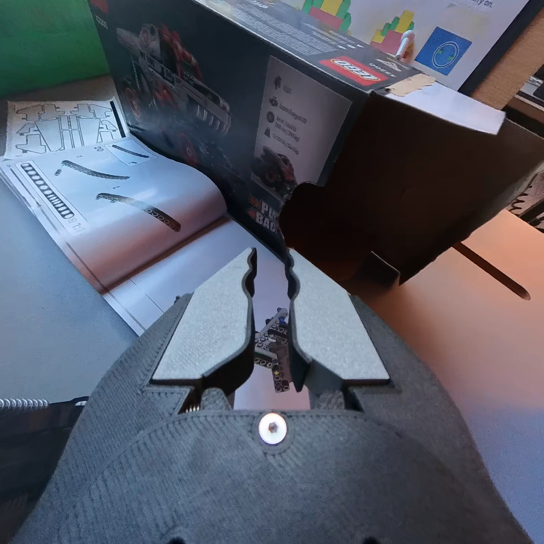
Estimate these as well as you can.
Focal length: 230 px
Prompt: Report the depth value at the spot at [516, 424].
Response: Roughly 18.3 centimetres.

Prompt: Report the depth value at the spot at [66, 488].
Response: Roughly 4.4 centimetres.

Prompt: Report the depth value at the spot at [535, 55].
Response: Roughly 16.6 centimetres.

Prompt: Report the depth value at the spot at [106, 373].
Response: Roughly 6.4 centimetres.

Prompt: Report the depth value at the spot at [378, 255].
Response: Roughly 25.0 centimetres.

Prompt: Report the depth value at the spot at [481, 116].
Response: Roughly 11.4 centimetres.

